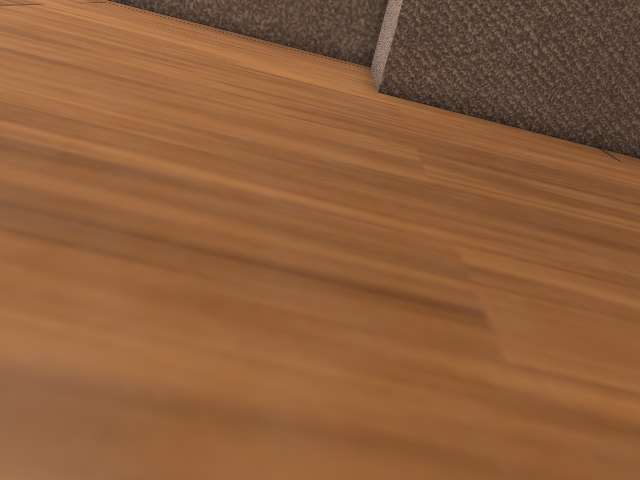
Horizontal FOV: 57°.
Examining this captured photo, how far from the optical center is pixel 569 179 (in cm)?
71.8

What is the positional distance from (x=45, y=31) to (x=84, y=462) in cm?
77.0

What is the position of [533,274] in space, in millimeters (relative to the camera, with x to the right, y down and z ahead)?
(143, 23, 395)

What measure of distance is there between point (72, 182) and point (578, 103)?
0.894 meters

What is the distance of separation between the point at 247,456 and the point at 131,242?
5.94 inches

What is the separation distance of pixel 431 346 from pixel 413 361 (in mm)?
19

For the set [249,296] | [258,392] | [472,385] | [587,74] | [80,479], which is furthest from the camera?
[587,74]

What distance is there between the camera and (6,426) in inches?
6.93

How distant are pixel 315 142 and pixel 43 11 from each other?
2.079 ft

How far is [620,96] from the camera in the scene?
0.993m

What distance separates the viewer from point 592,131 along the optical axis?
1.017 meters

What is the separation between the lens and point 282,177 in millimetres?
458

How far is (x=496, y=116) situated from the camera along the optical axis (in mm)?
1015

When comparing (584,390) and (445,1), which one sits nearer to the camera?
(584,390)

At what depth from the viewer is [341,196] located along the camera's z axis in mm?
450

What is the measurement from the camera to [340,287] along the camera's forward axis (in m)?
0.311

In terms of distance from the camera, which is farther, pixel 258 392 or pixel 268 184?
pixel 268 184

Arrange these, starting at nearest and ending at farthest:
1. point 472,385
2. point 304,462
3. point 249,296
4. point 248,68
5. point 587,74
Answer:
1. point 304,462
2. point 472,385
3. point 249,296
4. point 248,68
5. point 587,74

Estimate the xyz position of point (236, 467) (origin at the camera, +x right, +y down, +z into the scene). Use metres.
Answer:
(-0.026, 0.070, 0.183)

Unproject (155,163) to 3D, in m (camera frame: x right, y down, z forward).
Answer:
(-0.116, -0.054, 0.418)

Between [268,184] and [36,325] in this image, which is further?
[268,184]

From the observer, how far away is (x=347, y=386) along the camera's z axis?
0.234 metres

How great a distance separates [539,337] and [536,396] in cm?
5.9
